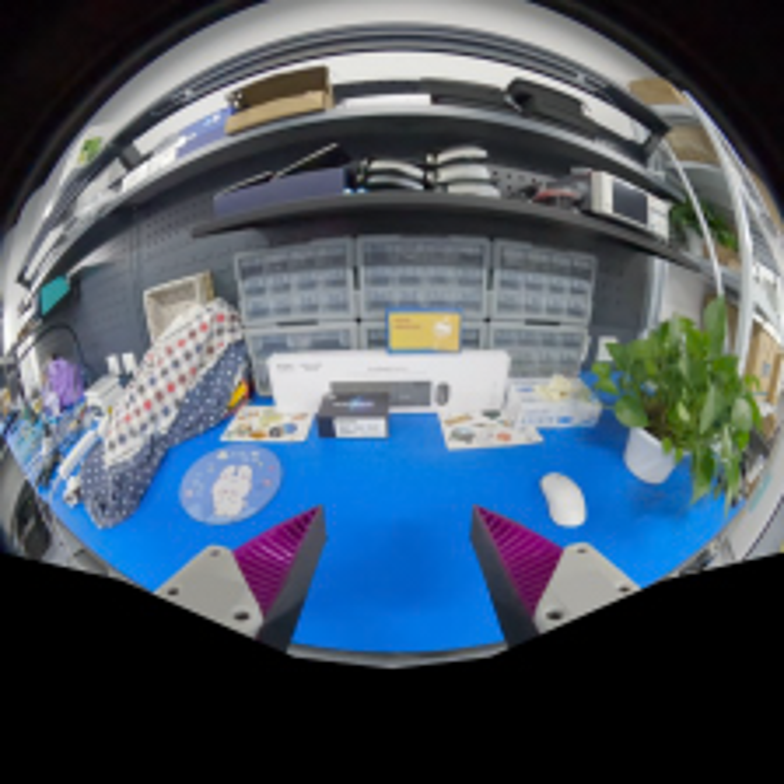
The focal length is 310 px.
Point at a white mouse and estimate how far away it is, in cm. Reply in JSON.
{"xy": [565, 498], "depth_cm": 39.2}
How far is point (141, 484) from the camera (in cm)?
42.6
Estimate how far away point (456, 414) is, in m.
0.675
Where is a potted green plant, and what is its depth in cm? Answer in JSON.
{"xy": [652, 397], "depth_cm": 47.5}
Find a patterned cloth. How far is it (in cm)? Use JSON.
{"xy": [180, 358], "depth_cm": 57.5}
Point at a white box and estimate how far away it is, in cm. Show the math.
Pixel: (467, 379)
Opposite edges: (271, 381), (505, 381)
Size in pixels = 505 - 271 = 234 px
Physical size ~ 52.8 cm
Distance from the camera = focal length * physical size / size in pixels = 310 * 52.8 / 234 = 69.9 cm
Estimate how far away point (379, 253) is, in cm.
58.8
